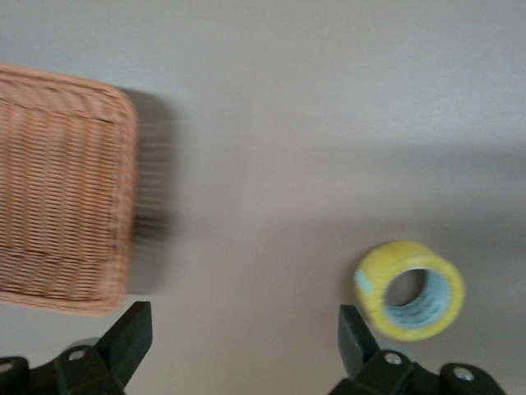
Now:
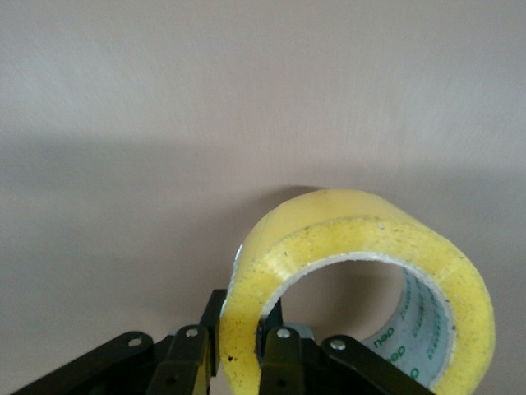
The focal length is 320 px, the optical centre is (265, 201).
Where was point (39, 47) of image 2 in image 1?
[269, 159]
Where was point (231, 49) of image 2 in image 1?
[359, 155]
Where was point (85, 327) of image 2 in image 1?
[282, 292]
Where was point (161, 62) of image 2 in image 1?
[326, 163]
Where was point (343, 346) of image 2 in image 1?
on the gripper
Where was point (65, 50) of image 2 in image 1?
[281, 160]
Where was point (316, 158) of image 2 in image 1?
[399, 203]
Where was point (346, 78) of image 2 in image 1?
[413, 165]
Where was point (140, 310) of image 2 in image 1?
[310, 282]
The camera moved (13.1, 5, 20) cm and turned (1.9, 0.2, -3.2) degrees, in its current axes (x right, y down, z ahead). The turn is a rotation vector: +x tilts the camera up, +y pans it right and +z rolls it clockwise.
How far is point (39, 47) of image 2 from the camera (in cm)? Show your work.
Same point in image 1: (269, 159)
Lens distortion: small
Corrected for the turn = (269, 159) rotated by (-1.9, -0.2, 3.2) degrees = (270, 170)
Shift in x = 270 - 39 = 231 px
Pixels from centre = 270 - 265 = 5 px
Depth = (focal length · move right - pixels from centre · move ahead) / shift = (320 · 13.1 - 5 · 20) / 231 = (4192 - 100) / 231 = 4092 / 231 = 17.7 cm
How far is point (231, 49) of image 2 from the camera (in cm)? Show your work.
Same point in image 1: (359, 155)
Lens distortion: small
Corrected for the turn = (359, 155) rotated by (-1.9, -0.2, 3.2) degrees = (360, 171)
Shift in x = 360 - 231 = 129 px
Pixels from centre = 360 - 265 = 95 px
Depth = (focal length · move right - pixels from centre · move ahead) / shift = (320 · 13.1 - 95 · 20) / 129 = (4192 - 1900) / 129 = 2292 / 129 = 17.8 cm
